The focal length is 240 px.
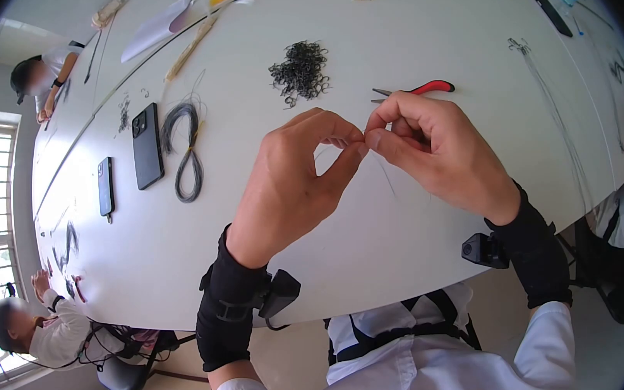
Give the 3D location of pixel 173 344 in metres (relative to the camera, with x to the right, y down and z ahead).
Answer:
(-0.605, 0.638, 0.748)

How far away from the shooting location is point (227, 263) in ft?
0.588

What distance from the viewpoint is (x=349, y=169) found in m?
0.187

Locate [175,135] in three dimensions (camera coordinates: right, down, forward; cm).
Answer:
(-23.9, -10.9, 35.9)

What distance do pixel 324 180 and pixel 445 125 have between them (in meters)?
0.099

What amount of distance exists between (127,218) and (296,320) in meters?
0.414

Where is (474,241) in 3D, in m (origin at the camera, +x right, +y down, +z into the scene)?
(0.180, 0.048, 0.213)

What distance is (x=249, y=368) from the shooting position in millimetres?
254

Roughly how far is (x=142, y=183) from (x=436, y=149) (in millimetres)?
457

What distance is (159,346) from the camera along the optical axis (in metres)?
0.694

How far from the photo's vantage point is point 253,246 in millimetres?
170

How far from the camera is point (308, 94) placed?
1.017 ft

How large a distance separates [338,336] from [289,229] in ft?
1.292

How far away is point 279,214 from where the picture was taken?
6.47 inches

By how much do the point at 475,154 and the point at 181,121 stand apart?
0.412 metres

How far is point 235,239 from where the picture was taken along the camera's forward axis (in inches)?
7.02

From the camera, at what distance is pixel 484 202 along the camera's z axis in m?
0.146
